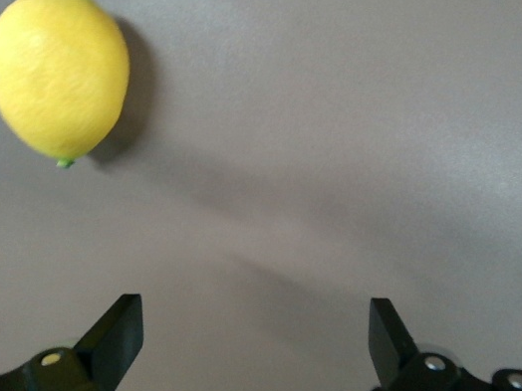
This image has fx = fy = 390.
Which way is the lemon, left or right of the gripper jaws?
Left
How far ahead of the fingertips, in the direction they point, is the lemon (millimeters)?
31 millimeters
